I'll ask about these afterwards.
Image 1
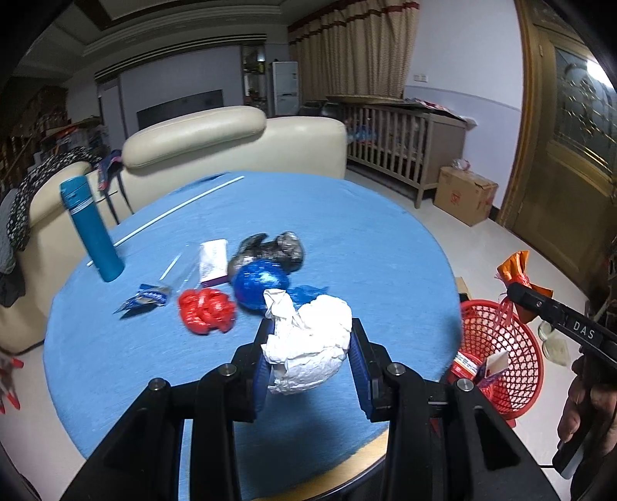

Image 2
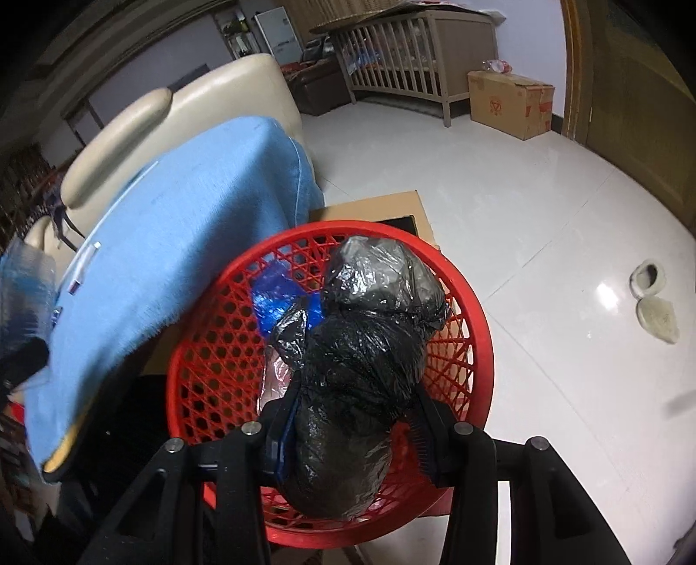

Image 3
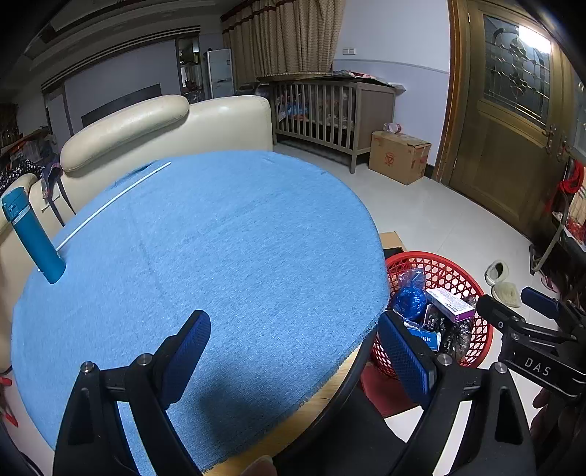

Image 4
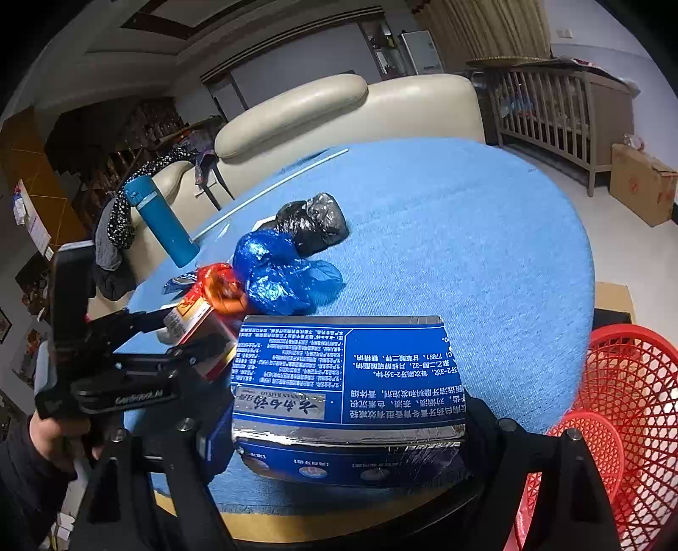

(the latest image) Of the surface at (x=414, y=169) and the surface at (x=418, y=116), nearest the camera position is the surface at (x=414, y=169).
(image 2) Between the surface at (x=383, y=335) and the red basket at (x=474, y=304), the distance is 8.9 centimetres.
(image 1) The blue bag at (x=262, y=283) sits 27.4 centimetres from the camera.
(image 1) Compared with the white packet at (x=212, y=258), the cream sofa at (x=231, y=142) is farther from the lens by 34.1 centimetres.
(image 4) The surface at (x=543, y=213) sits 20.9 centimetres from the camera.
